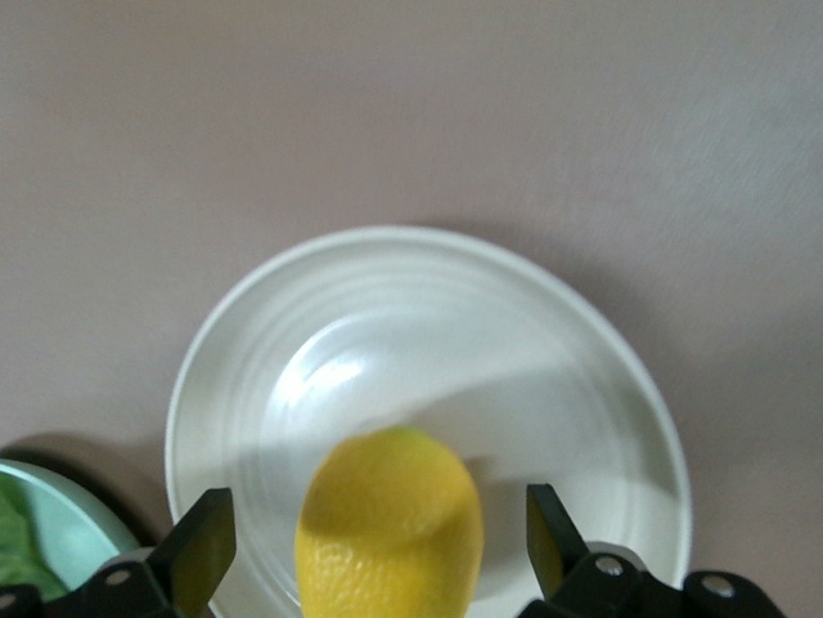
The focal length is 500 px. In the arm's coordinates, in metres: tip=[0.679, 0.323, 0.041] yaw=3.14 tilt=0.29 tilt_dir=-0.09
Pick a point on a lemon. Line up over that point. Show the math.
Lemon: at (390, 527)
Where the gripper would land: (381, 492)
Offset right in the image ≈ 0.006 m
Offset up in the image ≈ -0.006 m
Image right, in the arm's axes = (cos(yaw), sin(yaw)) = (cos(3.14), sin(3.14)) = (-1.000, 0.002)
Image up, in the arm's axes = (-sin(yaw), cos(yaw)) = (-0.002, -1.000)
Move = offset right · image right + offset up · image up = 0.006 · (-1.000, 0.002) + (-0.006) · (-0.002, -1.000) = (-0.006, 0.006) m
Goal = tip + move = (0.679, 0.323) + (-0.006, 0.006) = (0.673, 0.329) m
Distance to move = √((-0.006)² + 0.006²) = 0.008 m
Lined up to begin with (within 0.02 m)? 0.008 < 0.02, so yes
